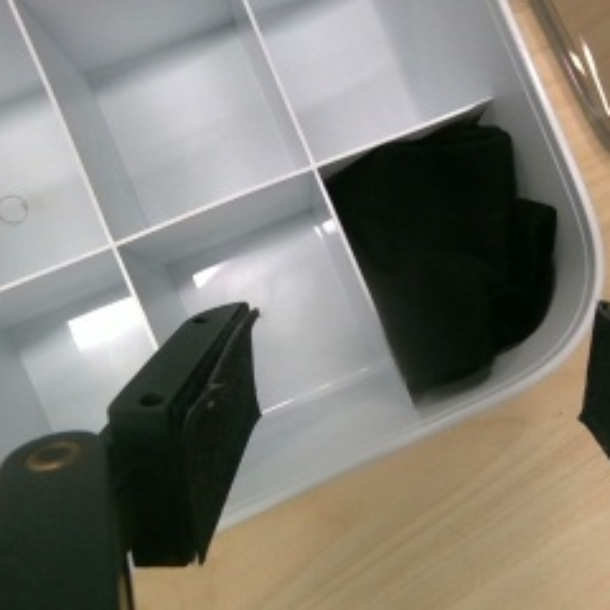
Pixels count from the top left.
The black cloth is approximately 5.9 cm in width.
